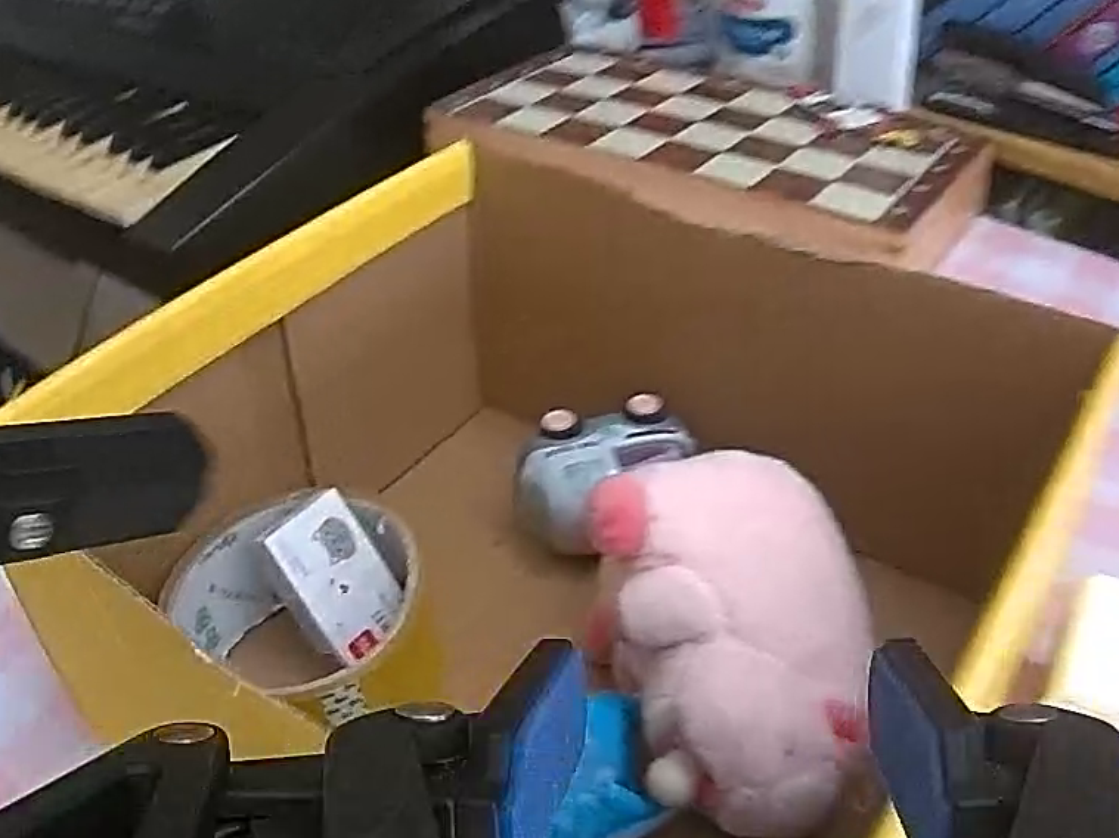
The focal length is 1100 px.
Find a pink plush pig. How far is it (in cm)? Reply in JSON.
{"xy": [732, 610], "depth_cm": 27.6}
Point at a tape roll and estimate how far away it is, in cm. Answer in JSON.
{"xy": [225, 590], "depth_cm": 31.7}
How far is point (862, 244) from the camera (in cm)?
49.8
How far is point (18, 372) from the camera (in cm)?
106.8
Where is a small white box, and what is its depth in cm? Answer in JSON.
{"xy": [331, 577], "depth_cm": 31.2}
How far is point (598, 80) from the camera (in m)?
0.63
